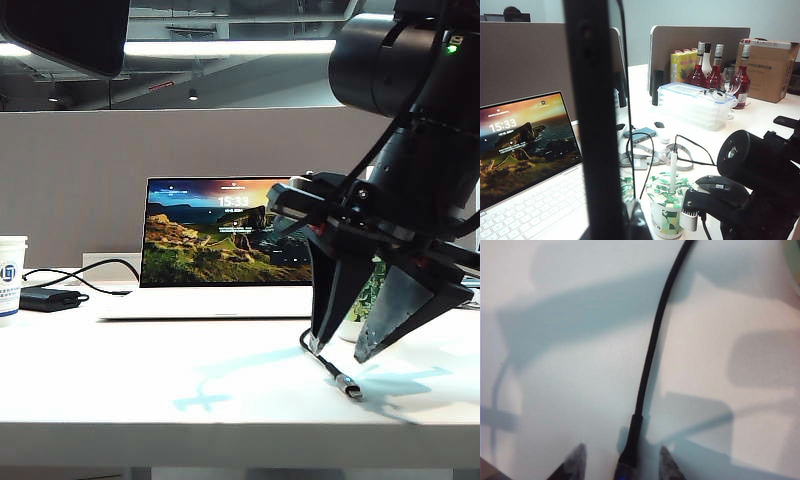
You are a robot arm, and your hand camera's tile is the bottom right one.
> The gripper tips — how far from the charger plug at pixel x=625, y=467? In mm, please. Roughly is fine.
about 25 mm
